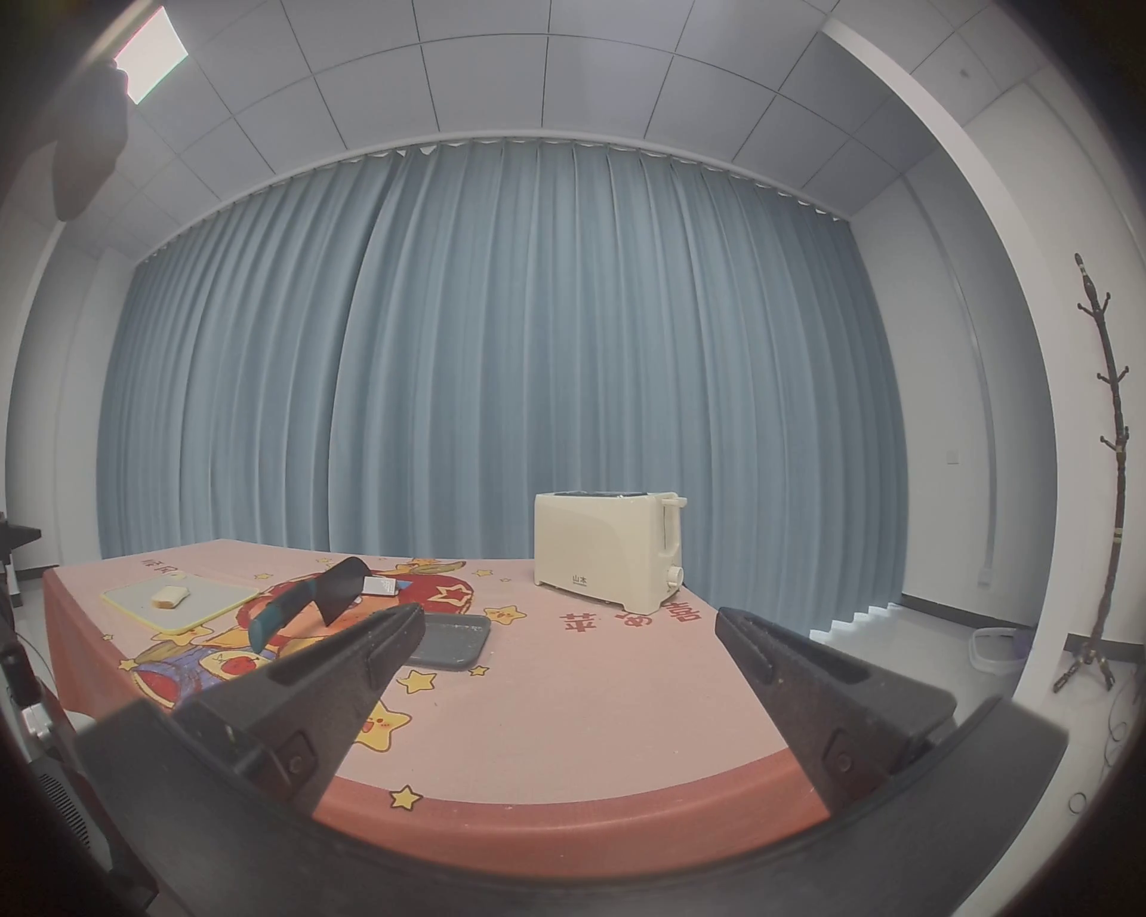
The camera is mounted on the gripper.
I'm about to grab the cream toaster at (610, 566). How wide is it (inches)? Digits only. 6.2
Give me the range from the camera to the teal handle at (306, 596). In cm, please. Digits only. 26.9
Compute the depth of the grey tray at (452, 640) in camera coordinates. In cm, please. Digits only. 30.3
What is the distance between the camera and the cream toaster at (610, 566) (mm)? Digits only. 417
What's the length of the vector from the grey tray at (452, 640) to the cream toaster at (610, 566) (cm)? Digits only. 22.5
